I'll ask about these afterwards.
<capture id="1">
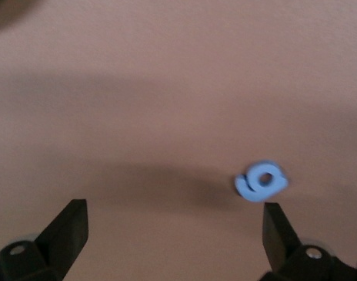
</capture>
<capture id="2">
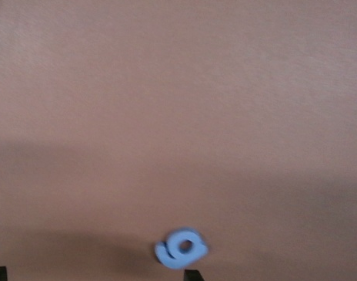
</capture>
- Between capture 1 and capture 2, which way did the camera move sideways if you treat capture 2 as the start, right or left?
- Left.
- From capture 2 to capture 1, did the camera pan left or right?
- Left.
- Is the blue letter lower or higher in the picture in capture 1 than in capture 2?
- Higher.
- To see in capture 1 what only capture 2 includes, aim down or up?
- Up.
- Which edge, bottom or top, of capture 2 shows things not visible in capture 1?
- Top.
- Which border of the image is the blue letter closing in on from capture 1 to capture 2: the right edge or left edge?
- Left edge.
